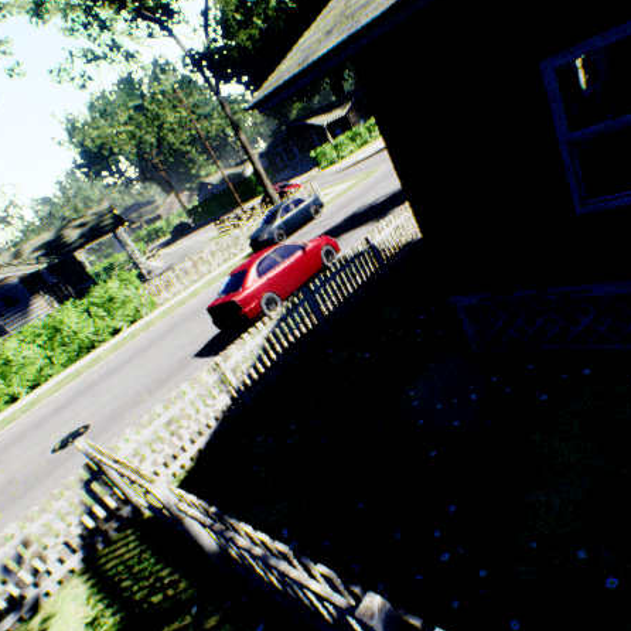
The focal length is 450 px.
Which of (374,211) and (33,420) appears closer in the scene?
(33,420)

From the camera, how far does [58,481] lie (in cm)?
1068

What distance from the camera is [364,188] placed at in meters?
27.5

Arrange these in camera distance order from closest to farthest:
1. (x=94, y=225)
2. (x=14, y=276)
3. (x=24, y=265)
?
1. (x=14, y=276)
2. (x=24, y=265)
3. (x=94, y=225)

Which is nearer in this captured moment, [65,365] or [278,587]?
[278,587]

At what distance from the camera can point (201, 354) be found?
45.8 ft

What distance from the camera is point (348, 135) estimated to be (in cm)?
5673

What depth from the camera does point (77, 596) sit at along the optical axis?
6.60 metres

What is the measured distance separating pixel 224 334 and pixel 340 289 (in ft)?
17.6

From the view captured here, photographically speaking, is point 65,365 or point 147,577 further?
point 65,365

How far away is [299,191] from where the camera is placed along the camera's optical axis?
1323 inches

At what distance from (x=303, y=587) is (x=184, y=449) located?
239 inches

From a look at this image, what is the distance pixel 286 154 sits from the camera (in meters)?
76.8

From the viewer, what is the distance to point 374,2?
4.25m

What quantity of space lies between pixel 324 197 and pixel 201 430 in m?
26.5

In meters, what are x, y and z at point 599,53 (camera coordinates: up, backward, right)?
(6.42, -10.93, 7.00)

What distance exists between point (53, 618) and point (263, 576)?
13.4 feet

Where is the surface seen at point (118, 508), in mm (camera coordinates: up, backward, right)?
(-3387, -8035, -3400)

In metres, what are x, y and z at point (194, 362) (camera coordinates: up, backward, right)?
(-1.43, -13.58, -3.48)

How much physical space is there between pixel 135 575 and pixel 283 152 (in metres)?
76.8

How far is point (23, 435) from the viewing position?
15.6m

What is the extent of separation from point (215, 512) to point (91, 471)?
169 inches

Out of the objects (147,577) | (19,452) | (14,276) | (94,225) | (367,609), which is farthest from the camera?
(94,225)
